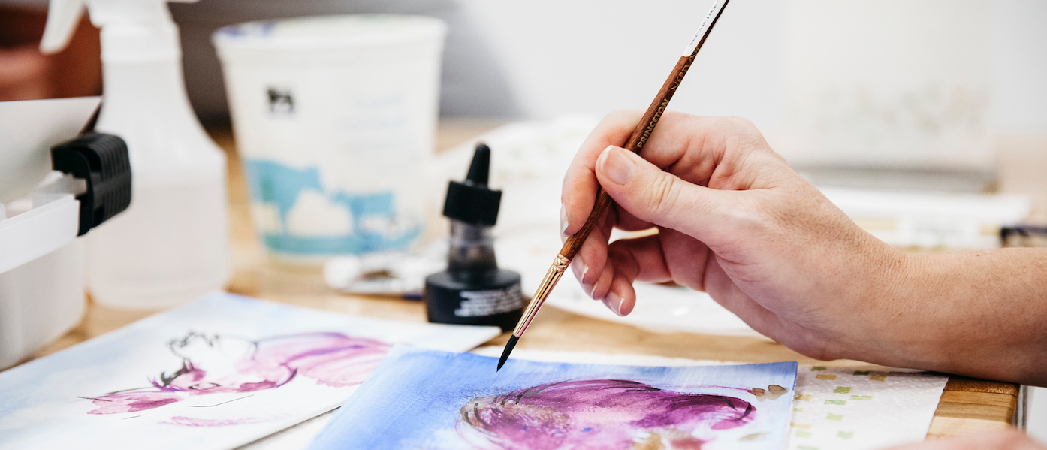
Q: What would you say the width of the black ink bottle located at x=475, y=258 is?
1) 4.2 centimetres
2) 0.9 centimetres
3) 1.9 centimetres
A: 1
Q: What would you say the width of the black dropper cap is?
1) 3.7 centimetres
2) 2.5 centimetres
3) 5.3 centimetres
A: 2
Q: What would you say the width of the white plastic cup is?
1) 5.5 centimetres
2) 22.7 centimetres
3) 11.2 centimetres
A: 3
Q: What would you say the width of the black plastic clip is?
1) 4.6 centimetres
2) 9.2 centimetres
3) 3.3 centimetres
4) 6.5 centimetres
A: 3
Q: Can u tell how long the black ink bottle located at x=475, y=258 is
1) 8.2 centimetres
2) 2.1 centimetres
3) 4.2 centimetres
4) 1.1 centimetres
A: 1
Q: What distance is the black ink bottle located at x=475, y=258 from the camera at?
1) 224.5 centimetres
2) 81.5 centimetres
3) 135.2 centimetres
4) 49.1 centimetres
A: 4
